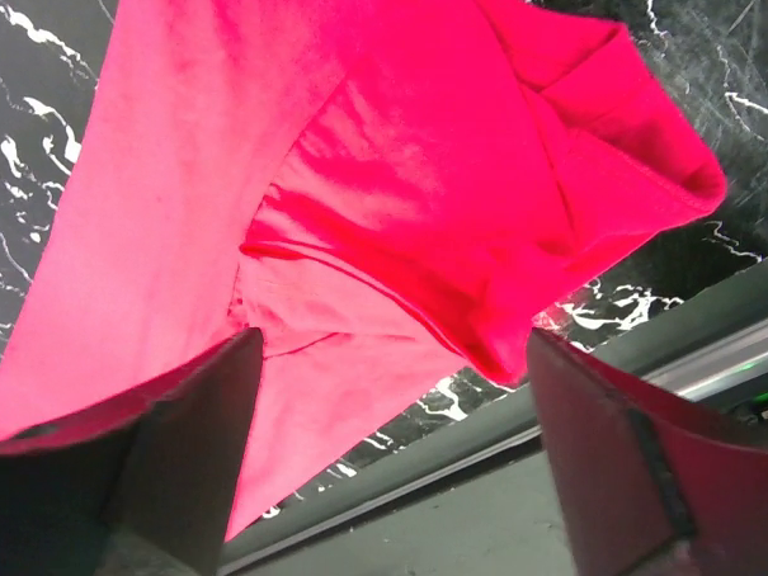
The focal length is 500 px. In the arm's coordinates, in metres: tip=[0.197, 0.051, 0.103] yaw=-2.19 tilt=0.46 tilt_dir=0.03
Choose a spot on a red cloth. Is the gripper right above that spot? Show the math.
Red cloth: pixel (367, 164)
Spot straight below the gripper: (451, 229)
Error right in the picture ≈ -0.039 m
Error up in the picture ≈ 0.027 m
Picture right, in the arm's axes = (cos(yaw), sin(yaw)) = (cos(-2.19), sin(-2.19)) = (-0.580, -0.814)
Picture up, in the arm's axes = (-sin(yaw), cos(yaw)) = (0.814, -0.580)
Move = error right × picture right + error up × picture up = -0.039 × (-0.580, -0.814) + 0.027 × (0.814, -0.580) = (0.045, 0.016) m
Goal = tip + move = (0.197, 0.051) + (0.045, 0.016) = (0.242, 0.067) m
Distance to move = √(0.045² + 0.016²) = 0.048 m
Lined up (within 0.02 m)? 0.048 ≥ 0.02, so no
